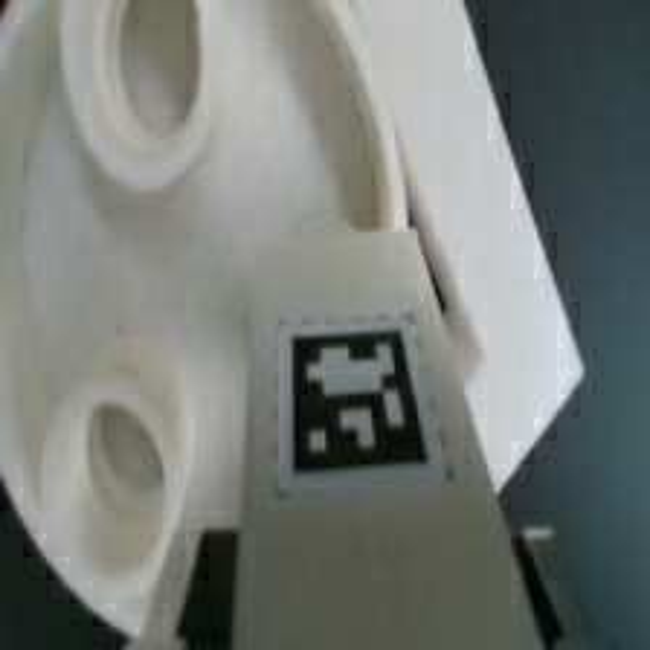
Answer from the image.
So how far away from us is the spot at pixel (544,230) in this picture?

14.4 cm

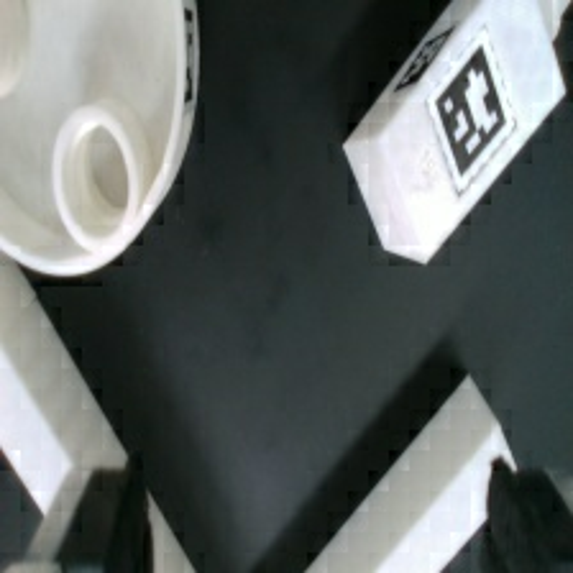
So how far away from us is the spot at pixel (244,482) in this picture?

21.2 cm

